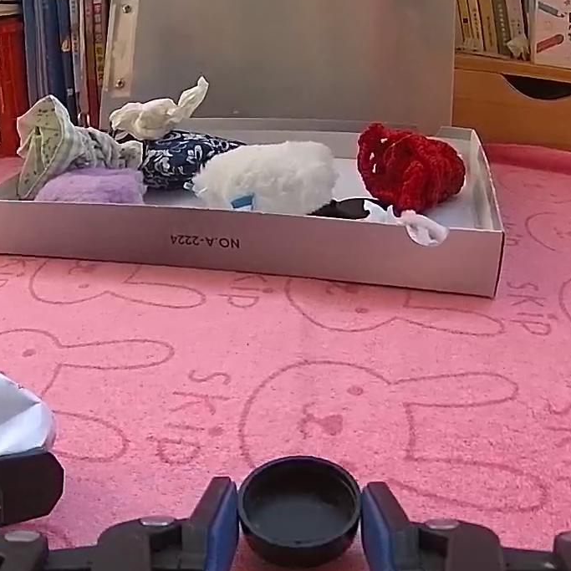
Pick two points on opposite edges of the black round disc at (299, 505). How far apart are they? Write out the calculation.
Physical span ≈ 2.9 cm
Edge pixels: (299, 456), (299, 568)
Span in the image = 568 - 456 = 112 px
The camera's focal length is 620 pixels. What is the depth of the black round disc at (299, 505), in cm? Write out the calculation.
Distance = focal length * physical span / span in the image = 620 * 2.9 / 112 = 16.1 cm
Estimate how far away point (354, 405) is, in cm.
22.8
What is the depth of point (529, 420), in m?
0.22
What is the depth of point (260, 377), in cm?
24.0
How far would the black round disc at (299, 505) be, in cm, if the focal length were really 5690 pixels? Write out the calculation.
Distance = focal length * physical span / span in the image = 5690 * 2.9 / 112 = 147.3 cm
